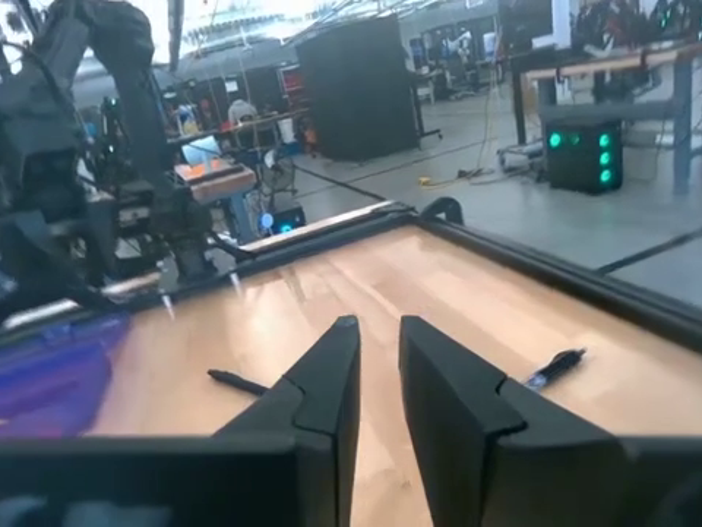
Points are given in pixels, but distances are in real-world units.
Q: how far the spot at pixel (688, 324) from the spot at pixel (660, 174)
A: about 3.44 m
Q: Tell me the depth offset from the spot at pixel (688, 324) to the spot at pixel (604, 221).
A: about 2.35 m
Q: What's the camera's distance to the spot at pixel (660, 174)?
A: about 3.23 m
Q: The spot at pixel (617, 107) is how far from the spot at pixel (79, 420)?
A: about 3.51 m
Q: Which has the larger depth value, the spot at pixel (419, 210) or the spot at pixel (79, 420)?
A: the spot at pixel (419, 210)
